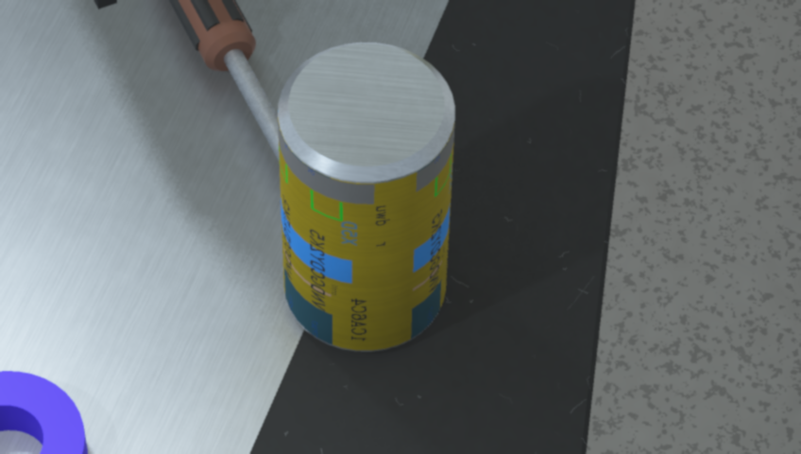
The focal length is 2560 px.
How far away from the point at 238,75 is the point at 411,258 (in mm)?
153

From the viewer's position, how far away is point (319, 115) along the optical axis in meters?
0.947

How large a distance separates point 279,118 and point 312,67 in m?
0.025

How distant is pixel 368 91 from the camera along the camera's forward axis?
0.954 meters

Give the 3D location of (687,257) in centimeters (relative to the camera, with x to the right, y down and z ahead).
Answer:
(23.3, 2.5, 208.4)

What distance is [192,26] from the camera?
1106mm

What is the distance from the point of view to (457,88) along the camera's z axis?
1112 millimetres

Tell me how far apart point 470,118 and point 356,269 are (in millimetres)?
146

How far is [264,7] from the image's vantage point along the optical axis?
1.136 metres

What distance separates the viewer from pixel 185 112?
1101mm

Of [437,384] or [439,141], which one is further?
[437,384]

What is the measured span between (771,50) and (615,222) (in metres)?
0.234

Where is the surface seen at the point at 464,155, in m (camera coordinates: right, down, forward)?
(0.027, -0.030, 1.091)

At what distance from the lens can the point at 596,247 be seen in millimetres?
1064

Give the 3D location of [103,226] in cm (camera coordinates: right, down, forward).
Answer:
(-12.4, 0.0, 106.6)

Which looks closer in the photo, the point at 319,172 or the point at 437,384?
the point at 319,172

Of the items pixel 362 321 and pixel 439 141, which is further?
pixel 362 321

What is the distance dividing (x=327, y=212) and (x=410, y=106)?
0.165 ft

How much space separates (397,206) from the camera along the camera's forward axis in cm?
95.0

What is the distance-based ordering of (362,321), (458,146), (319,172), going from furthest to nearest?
1. (458,146)
2. (362,321)
3. (319,172)

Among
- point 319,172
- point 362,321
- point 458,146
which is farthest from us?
point 458,146

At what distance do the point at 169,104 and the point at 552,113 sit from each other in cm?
16.5

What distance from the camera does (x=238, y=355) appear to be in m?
1.030
